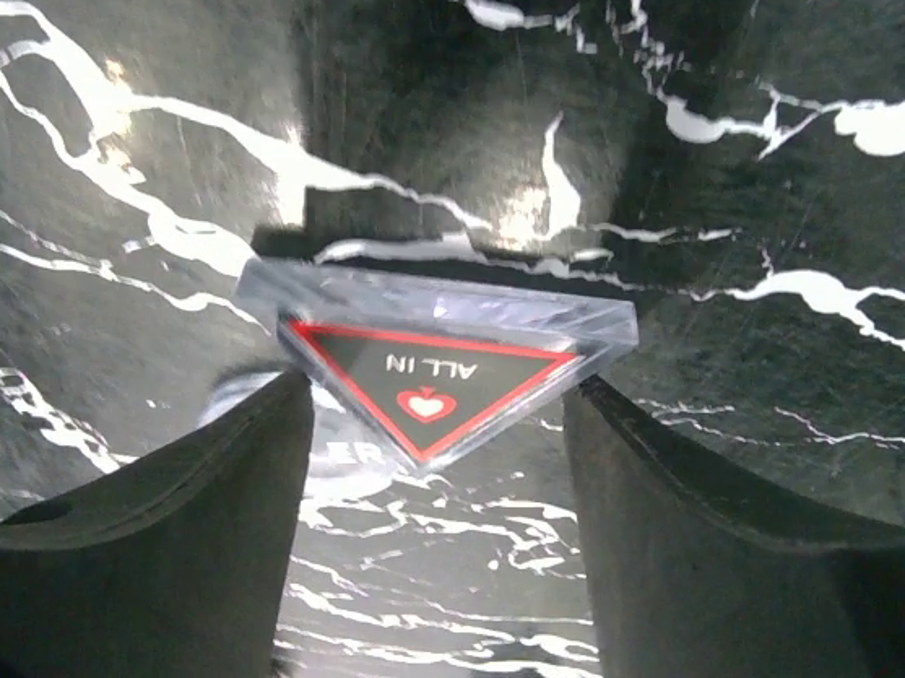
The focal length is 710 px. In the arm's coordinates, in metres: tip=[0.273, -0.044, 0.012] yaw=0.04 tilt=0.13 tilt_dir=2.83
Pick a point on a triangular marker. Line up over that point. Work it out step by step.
Triangular marker: at (431, 381)
Where the gripper would land: (407, 378)
Offset right in the picture ~ 0.005 m
Offset up in the picture ~ 0.007 m
Picture right, in the arm's axes = (cos(yaw), sin(yaw)) = (cos(0.04), sin(0.04)) = (0.999, 0.040)
Picture up, in the arm's axes = (-sin(yaw), cos(yaw)) = (-0.040, 0.999)
Move = offset right * picture right + offset up * picture up = 0.005 * (0.999, 0.040) + 0.007 * (-0.040, 0.999) = (0.005, 0.007) m
New position = tip + move = (0.273, -0.044) + (0.005, 0.007) = (0.278, -0.037) m
Length of the move = sqrt(0.005**2 + 0.007**2) = 0.009 m
Already lined up (within 0.02 m)? 0.009 < 0.02, so yes
